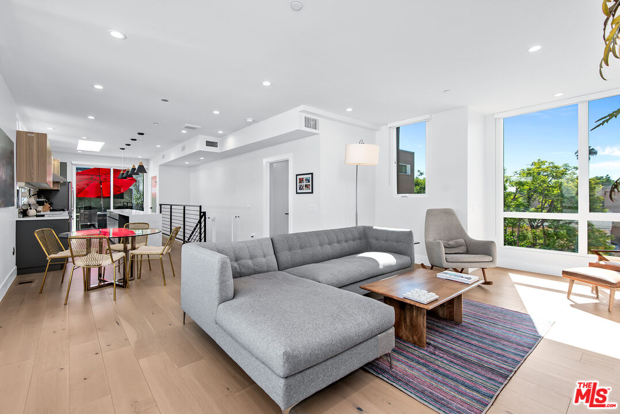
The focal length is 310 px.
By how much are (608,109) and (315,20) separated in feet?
14.7

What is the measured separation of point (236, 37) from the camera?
113 inches

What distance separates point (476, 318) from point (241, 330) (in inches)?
94.0

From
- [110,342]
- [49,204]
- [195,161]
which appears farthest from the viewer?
[195,161]

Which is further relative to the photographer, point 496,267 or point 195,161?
point 195,161

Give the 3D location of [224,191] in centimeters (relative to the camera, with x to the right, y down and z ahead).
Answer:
(-217, -39, 785)

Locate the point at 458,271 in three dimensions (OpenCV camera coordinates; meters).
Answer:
(2.22, 0.96, 4.64)

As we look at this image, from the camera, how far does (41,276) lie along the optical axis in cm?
444

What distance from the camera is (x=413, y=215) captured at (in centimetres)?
549

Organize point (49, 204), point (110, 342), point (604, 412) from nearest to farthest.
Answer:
1. point (604, 412)
2. point (110, 342)
3. point (49, 204)

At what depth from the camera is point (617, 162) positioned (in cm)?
428

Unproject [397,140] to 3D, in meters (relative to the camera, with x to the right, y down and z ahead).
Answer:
(1.65, -1.27, 5.85)

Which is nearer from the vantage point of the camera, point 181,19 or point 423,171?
point 181,19

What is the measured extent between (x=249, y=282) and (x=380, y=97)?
3.22 metres

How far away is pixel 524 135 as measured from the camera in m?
5.09

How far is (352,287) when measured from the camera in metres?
3.27

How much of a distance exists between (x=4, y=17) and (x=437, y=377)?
4.40 metres

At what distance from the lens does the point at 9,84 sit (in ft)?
12.9

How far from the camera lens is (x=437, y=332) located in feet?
9.07

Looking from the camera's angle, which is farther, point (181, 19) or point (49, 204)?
point (49, 204)

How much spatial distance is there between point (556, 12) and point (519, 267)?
3889 mm

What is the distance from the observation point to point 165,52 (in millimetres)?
3139

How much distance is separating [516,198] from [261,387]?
519 centimetres
